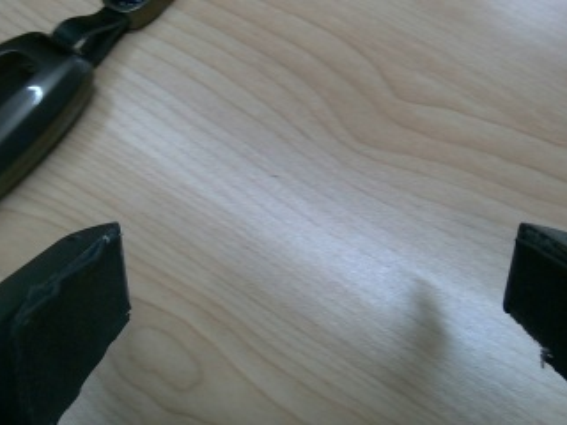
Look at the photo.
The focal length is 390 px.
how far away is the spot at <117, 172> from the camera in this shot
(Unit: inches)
around 5.3 inches
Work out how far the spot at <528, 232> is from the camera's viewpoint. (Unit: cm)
around 8.0 centimetres
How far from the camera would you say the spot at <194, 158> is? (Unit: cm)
around 13.7 centimetres
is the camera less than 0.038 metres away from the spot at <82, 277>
no
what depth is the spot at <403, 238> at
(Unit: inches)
around 5.0 inches
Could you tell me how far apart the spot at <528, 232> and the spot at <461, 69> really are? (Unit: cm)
around 9.5 centimetres
